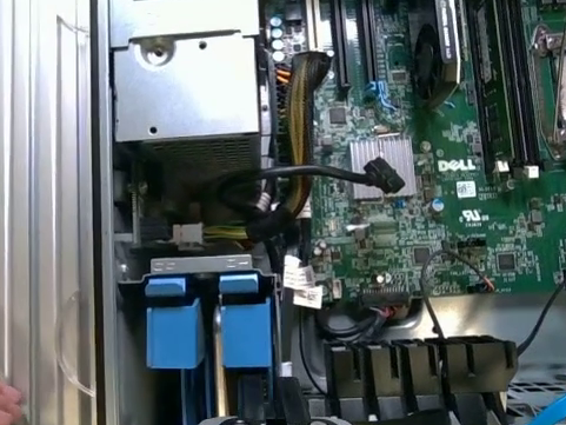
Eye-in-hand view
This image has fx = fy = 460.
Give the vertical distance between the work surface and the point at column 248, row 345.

It's 15.8 centimetres up.

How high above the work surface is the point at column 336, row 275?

It's 2.0 centimetres up.

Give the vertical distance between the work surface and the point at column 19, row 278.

It's 0.0 centimetres up.

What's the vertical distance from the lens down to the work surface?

It's 35.9 centimetres up.

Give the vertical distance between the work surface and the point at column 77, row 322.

Its height is 0.0 centimetres.

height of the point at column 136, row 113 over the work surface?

Its height is 16.8 centimetres.

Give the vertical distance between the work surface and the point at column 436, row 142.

Its height is 1.8 centimetres.

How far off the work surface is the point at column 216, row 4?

Its height is 16.8 centimetres.

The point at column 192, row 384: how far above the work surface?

Its height is 13.4 centimetres.

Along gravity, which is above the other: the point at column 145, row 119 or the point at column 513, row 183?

The point at column 145, row 119 is higher.

